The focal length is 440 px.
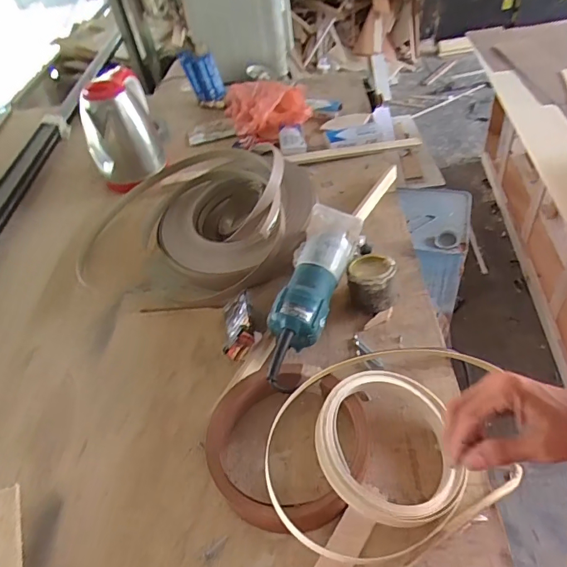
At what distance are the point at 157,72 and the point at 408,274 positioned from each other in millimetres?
1692

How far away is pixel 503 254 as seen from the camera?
1.73m

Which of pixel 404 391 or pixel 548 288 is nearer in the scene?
pixel 404 391

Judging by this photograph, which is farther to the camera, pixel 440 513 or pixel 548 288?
pixel 548 288

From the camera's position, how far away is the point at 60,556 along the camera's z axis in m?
0.47

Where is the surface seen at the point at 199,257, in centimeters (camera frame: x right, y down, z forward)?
(-13.8, -4.3, 72.0)

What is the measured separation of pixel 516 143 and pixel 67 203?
6.286ft

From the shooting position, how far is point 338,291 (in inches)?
27.34

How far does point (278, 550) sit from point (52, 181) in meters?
0.97

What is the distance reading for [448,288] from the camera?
1.01 meters

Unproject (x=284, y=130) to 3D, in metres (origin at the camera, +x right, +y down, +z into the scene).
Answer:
(0.002, -0.361, 1.032)

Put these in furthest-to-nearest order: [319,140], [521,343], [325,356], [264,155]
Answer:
[521,343] → [319,140] → [264,155] → [325,356]

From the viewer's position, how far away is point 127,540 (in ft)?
1.59

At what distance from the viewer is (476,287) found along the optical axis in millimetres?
1687

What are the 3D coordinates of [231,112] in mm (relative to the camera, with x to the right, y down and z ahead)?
(-141, -469, 1201)

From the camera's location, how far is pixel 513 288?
1628mm

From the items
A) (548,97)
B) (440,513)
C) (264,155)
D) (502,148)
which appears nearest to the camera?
(440,513)

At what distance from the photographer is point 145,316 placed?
0.72 m

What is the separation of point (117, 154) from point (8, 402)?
54.8 centimetres

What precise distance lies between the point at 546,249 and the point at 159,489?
163.2 cm

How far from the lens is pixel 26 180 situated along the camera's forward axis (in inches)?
42.11

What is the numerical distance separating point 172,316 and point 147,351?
7.7 cm

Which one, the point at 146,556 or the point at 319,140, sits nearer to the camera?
the point at 146,556
